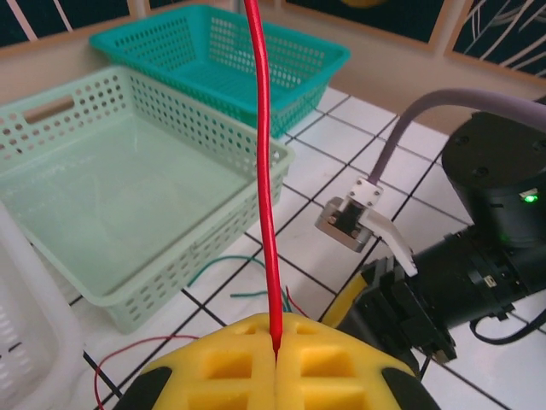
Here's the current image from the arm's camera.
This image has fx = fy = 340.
Question: Identify whichever of the surface at column 142, row 106 and the surface at column 218, row 88 lies farther from the camera.
Answer: the surface at column 218, row 88

Question: What depth would a depth sensor at the camera report for the surface at column 226, row 302?
Answer: 13.5 inches

Question: Estimate how far the surface at column 316, row 115 lies from the surface at column 150, row 224 in the physical scene.
Answer: 13.8 inches

Question: At what distance from the camera does the surface at column 150, row 224 appear?
Answer: 15.9 inches

Question: How far away from the viewer does the surface at column 76, row 310 sit?
Answer: 12.8 inches

Question: Could you estimate how far the surface at column 32, row 65 is from the camera?
Answer: 19.5 inches

Question: Check whether the distance from the camera to the surface at column 316, row 115 is below 40 inches. Write 1 for yes and 0 for no.
Answer: 1

Question: How far is the surface at column 218, row 88 to the surface at column 76, row 310?
Answer: 18.0 inches

